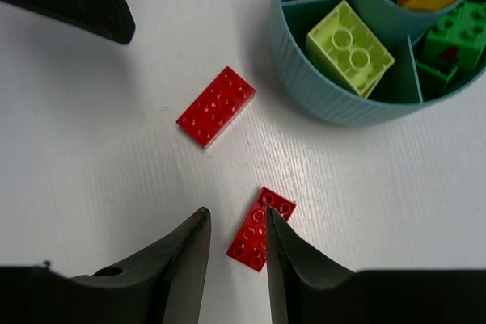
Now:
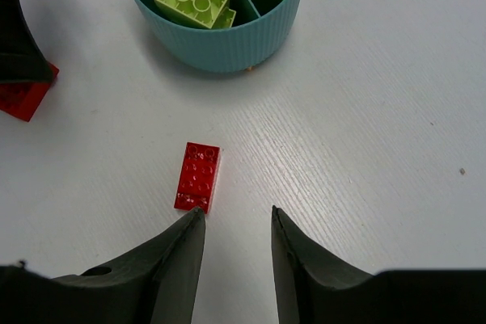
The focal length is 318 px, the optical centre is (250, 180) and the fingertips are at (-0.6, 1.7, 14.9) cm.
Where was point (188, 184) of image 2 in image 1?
[251, 235]
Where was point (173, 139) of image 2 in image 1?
[244, 171]
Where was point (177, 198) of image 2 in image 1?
[233, 244]
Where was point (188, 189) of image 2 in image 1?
[248, 241]
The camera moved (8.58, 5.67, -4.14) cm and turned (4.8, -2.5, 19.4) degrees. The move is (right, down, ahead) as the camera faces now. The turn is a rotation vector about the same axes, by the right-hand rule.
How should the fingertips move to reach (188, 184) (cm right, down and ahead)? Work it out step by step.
Match in image 1: (251, 235)
Lens distortion: small
Without the rotation = (251, 235) rotated by (-4.8, 2.5, -19.4) degrees = (288, 257)
Parallax in x = 288 - 188 = 100 px
Pixels from centre = 288 - 250 = 38 px
Depth = (focal length * move right - pixels from centre * move ahead) / parallax = (318 * 8.58 - 38 * (-4.14)) / 100 = (2728.44 - (-157.32)) / 100 = 2885.76 / 100 = 28.9 cm
Right of the camera = (x - centre x) * depth / focal length = (188 - 250) * 28.9 / 318 = -5.6 cm
Down from the camera = (y - centre y) * depth / focal length = (184 - 180) * 28.9 / 318 = 0.4 cm
From the fingertips = (right, down, depth) - fingertips = (-5.6, 0.4, 28.9) - (-0.6, 1.7, 14.9) = (-5.0, -1.3, 14.0) cm
If I closed now, would that point be between the fingertips? no
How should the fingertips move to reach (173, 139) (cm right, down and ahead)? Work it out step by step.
Match in image 1: (244, 171)
Lens distortion: small
Without the rotation = (244, 171) rotated by (-4.8, 2.5, -19.4) degrees = (259, 197)
Parallax in x = 259 - 173 = 86 px
Pixels from centre = 259 - 250 = 9 px
Depth = (focal length * move right - pixels from centre * move ahead) / parallax = (318 * 8.58 - 9 * (-4.14)) / 86 = (2728.44 - (-37.26)) / 86 = 2765.7 / 86 = 32.2 cm
Right of the camera = (x - centre x) * depth / focal length = (173 - 250) * 32.2 / 318 = -7.8 cm
Down from the camera = (y - centre y) * depth / focal length = (139 - 180) * 32.2 / 318 = -4.2 cm
From the fingertips = (right, down, depth) - fingertips = (-7.8, -4.2, 32.2) - (-0.6, 1.7, 14.9) = (-7.2, -5.9, 17.3) cm
If I closed now, would that point be between the fingertips? no
